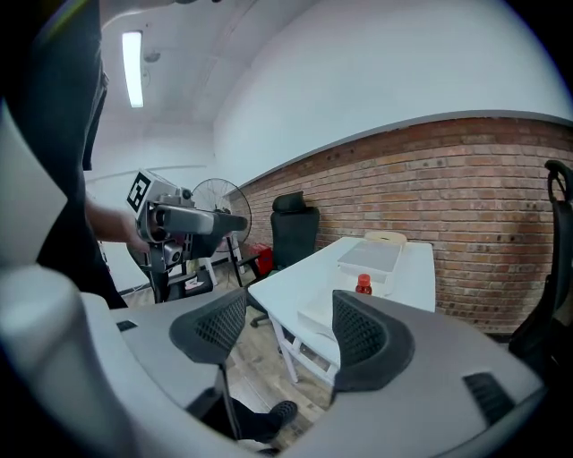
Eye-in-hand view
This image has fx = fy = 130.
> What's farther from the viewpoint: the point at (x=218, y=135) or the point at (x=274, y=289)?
point at (x=218, y=135)
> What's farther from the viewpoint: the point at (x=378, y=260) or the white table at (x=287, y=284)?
white table at (x=287, y=284)
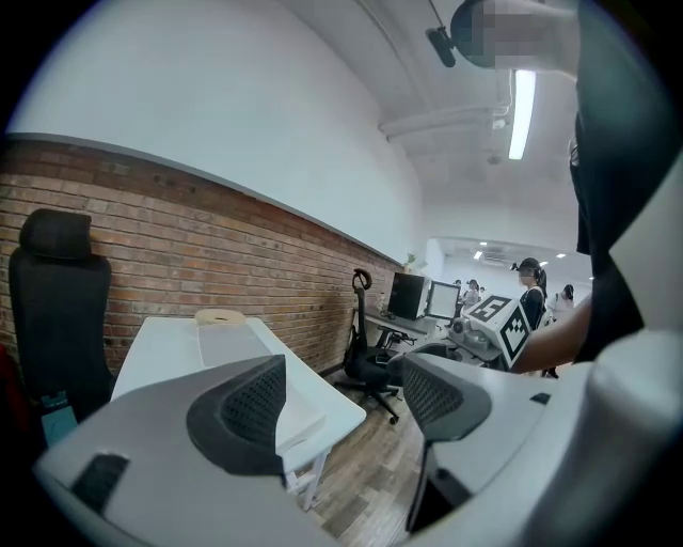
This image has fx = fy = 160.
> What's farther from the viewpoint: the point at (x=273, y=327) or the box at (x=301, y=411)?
point at (x=273, y=327)
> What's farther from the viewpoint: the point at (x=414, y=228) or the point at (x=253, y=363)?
point at (x=414, y=228)
